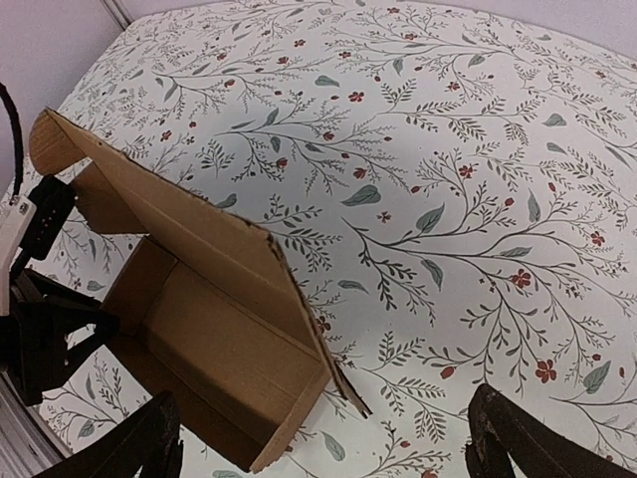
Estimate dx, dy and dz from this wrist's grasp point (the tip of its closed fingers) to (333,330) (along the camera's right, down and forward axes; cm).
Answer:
(0.9, 1.8, 15.8)

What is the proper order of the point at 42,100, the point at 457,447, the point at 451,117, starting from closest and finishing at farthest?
1. the point at 457,447
2. the point at 451,117
3. the point at 42,100

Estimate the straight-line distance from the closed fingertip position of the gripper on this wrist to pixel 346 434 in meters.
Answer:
0.155

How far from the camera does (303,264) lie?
0.911 ft

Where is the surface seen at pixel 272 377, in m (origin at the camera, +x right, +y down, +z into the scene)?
(-0.037, 0.108, 0.244)

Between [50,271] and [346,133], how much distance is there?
40.4 centimetres

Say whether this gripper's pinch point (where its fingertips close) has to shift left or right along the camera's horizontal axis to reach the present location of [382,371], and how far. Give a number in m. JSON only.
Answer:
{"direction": "right", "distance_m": 0.044}

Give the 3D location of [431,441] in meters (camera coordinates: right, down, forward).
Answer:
(0.079, 0.146, 0.203)

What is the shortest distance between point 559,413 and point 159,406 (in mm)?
263

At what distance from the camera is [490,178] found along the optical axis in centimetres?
27.4

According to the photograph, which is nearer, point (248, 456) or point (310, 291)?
point (248, 456)

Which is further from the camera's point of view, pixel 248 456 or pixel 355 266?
pixel 355 266

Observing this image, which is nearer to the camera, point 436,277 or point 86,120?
point 436,277

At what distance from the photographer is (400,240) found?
0.883 feet

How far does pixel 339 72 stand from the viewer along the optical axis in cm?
36.4

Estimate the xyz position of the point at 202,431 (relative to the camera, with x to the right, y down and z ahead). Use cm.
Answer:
(-8.4, 14.0, 20.6)

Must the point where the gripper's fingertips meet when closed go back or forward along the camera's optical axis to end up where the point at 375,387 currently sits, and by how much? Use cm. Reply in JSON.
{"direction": "forward", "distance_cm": 13.4}

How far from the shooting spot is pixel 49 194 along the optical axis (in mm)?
165

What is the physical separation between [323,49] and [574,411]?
465 mm

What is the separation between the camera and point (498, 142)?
286mm

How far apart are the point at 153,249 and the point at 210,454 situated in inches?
7.09

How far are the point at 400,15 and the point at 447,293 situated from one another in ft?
1.257

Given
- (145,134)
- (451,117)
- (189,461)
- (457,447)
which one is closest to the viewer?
(457,447)

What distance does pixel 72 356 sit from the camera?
7.68 inches

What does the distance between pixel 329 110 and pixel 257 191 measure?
117 millimetres

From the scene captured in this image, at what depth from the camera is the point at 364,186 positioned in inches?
11.64

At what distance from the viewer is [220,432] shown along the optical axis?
0.215m
